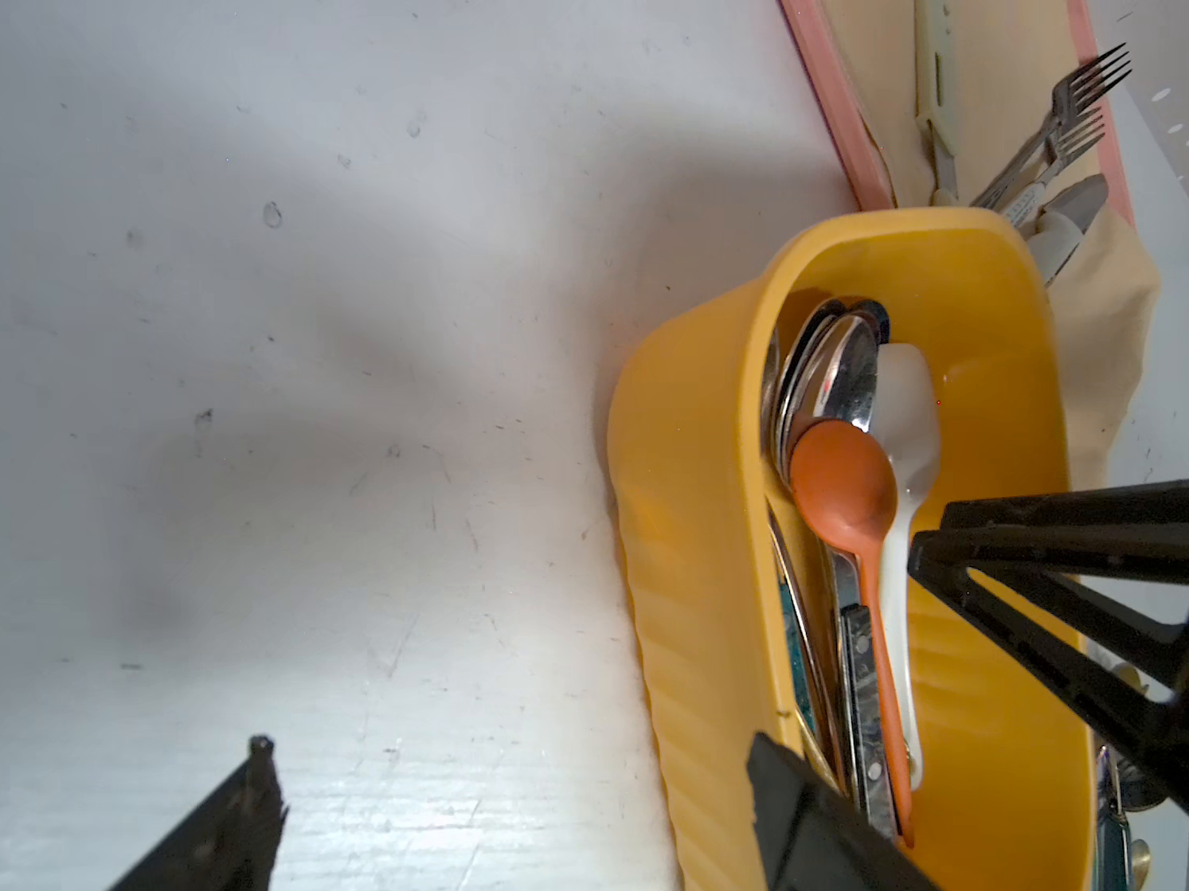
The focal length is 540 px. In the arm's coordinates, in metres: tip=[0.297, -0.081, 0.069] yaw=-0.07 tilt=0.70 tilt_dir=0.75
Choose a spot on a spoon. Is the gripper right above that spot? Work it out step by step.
Spoon: at (841, 469)
Going straight down, the gripper lands at: (409, 671)
Error right in the image: about 0.146 m
Error up in the image: about 0.051 m
Image right, in the arm's axes = (cos(yaw), sin(yaw)) = (cos(-0.07), sin(-0.07)) = (0.998, -0.070)
Image up, in the arm's axes = (-sin(yaw), cos(yaw)) = (0.070, 0.998)
Move = error right * image right + error up * image up = 0.146 * (0.998, -0.070) + 0.051 * (0.070, 0.998) = (0.149, 0.041) m
Target = tip + move = (0.297, -0.081) + (0.149, 0.041) = (0.446, -0.040) m
Distance to move = sqrt(0.149^2 + 0.041^2) = 0.155 m
Lined up (within 0.02 m)? 0.155 >= 0.02, so no
